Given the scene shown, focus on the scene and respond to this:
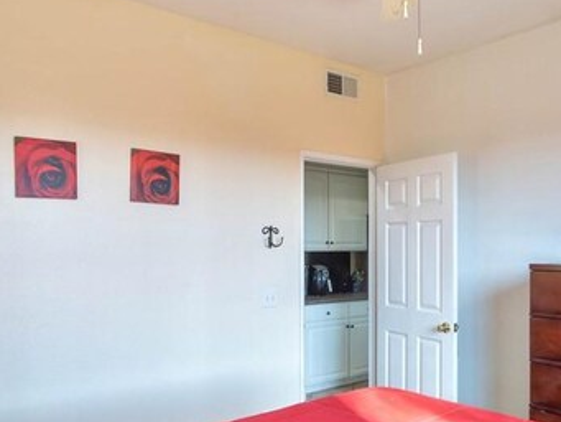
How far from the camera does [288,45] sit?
3.67 m

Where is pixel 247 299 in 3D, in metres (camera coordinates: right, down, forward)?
(-0.21, 0.57, 3.40)

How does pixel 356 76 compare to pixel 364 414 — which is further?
pixel 356 76

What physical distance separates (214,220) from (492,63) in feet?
6.85

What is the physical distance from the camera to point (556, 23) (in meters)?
3.22

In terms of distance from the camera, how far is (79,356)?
2757 millimetres

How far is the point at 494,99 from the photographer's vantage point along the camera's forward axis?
3531 mm

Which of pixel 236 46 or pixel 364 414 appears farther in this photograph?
pixel 236 46

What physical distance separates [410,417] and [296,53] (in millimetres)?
2624

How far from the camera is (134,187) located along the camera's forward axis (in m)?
3.00

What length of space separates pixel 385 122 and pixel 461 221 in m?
1.05

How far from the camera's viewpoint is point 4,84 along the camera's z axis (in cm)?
264

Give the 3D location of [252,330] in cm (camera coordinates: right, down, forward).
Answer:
(-18, 78, 341)

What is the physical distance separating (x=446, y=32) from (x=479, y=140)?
0.75 m

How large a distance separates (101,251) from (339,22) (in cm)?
192

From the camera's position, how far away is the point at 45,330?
2.67 m

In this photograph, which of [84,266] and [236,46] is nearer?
[84,266]

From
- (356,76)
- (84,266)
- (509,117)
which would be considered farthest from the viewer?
(356,76)

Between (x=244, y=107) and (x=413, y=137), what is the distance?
136cm

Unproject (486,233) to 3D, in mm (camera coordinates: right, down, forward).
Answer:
(1381, 153, 3523)

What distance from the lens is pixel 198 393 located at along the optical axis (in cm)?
313

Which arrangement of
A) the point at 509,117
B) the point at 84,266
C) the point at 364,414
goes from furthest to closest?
the point at 509,117
the point at 84,266
the point at 364,414

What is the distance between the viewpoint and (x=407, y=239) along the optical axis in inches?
145
